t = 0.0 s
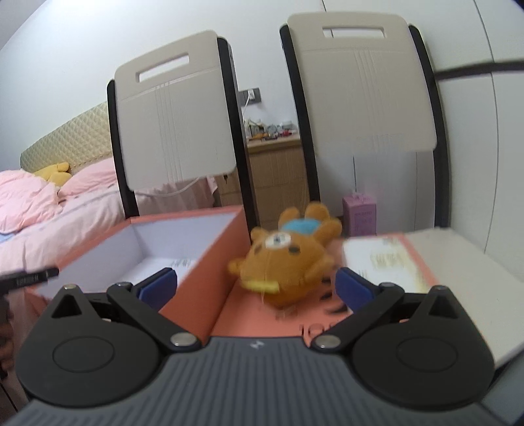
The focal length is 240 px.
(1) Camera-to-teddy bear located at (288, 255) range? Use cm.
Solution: 28.4 centimeters
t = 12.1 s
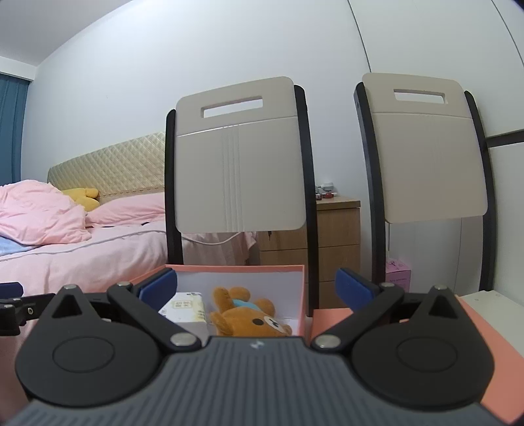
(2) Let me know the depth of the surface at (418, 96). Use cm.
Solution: 42.4 centimeters
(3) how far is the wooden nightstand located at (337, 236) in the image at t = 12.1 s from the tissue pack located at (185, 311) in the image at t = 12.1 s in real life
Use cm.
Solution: 68.3 centimeters
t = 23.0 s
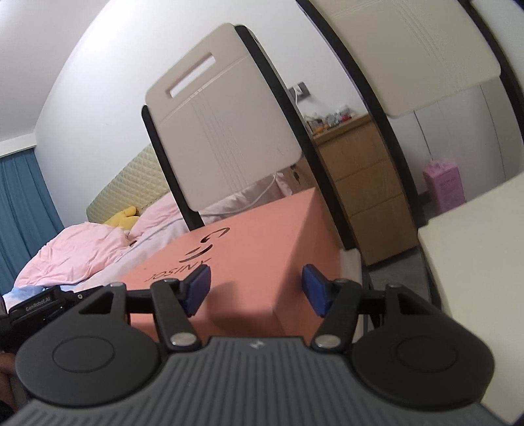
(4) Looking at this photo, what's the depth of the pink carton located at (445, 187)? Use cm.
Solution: 79.1 centimeters
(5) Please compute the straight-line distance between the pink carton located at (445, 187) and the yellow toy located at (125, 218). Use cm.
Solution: 188.4 centimeters
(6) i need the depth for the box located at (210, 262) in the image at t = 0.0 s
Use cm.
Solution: 30.1 centimeters
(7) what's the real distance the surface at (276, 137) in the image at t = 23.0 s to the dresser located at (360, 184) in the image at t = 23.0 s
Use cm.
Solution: 51.8 centimeters
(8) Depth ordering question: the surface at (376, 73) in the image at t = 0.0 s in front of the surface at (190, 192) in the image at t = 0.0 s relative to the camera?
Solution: yes
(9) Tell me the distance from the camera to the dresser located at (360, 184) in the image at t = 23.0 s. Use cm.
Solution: 81.7 centimeters
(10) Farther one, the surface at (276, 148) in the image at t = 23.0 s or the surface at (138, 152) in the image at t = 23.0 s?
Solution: the surface at (138, 152) in the image at t = 23.0 s
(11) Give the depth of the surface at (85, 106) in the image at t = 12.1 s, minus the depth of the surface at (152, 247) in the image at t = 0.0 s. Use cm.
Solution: 101.5 centimeters
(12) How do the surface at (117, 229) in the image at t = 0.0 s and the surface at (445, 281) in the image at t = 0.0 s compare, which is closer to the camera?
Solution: the surface at (445, 281) in the image at t = 0.0 s
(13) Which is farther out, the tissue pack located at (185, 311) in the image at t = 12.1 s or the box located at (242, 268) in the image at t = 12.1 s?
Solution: the box
